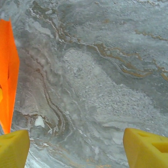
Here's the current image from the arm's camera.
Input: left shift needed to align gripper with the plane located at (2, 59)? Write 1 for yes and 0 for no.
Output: 1
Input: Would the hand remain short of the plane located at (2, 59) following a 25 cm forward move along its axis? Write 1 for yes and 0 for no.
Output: 0
